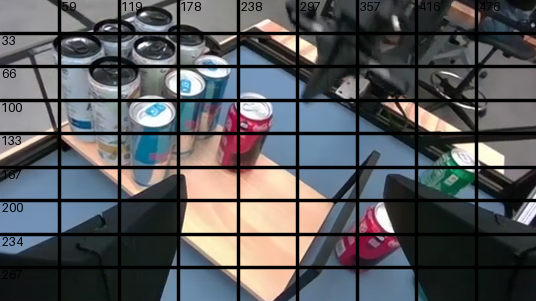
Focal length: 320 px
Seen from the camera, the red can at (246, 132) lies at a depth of 45 cm.
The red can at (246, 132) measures 6 cm across.
